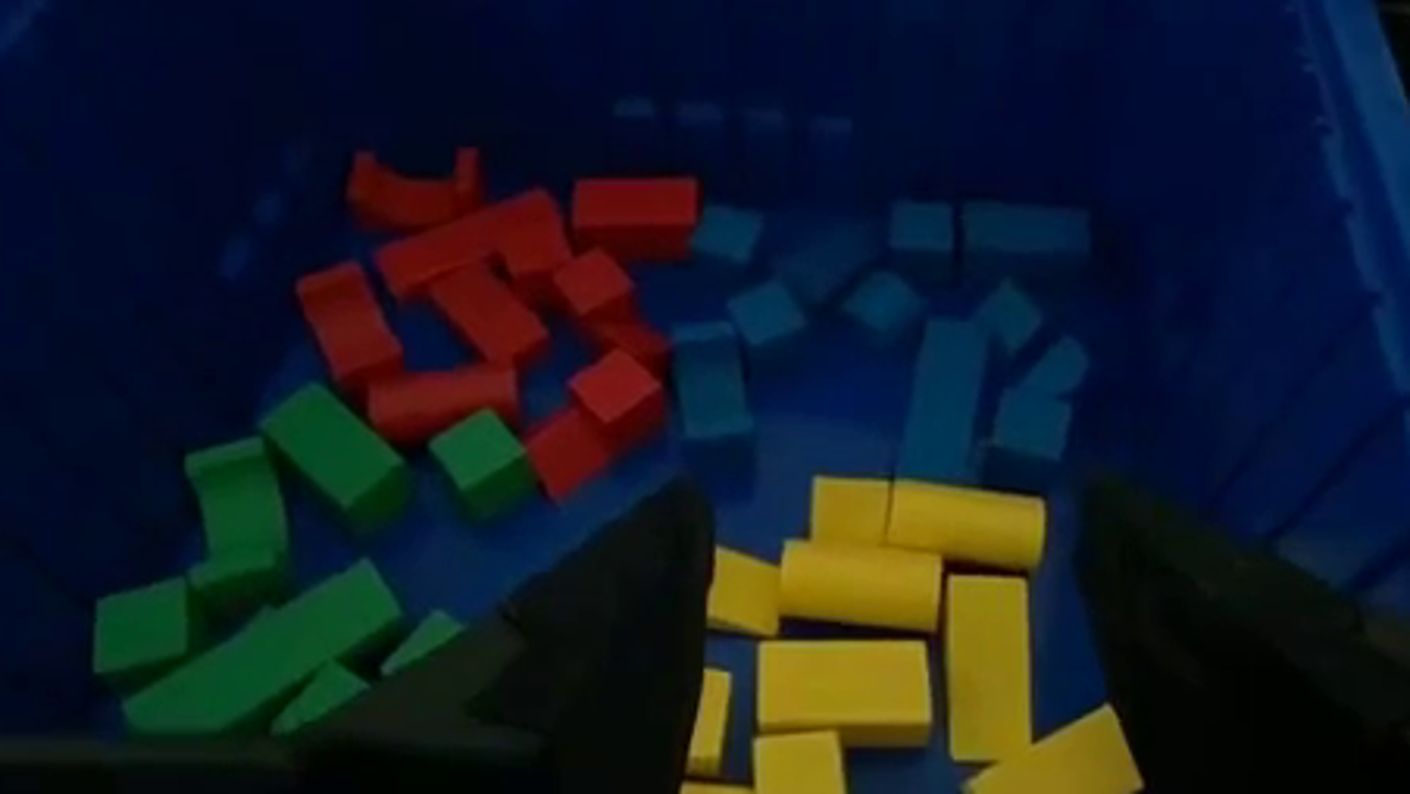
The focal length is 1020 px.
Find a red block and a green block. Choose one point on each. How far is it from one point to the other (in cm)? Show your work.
Red block: at (336, 292), depth ≈ 46.6 cm
Green block: at (336, 448), depth ≈ 40.9 cm
Offset across the image ≈ 7.2 cm
Depth offset = 46.6 − 40.9 = 5.7 cm
Distance = √(offset across the image² + depth offset²) = √(7.2² + 5.7²) = 9.2 cm
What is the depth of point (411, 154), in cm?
51.9
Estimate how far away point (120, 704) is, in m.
0.366
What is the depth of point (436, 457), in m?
0.426
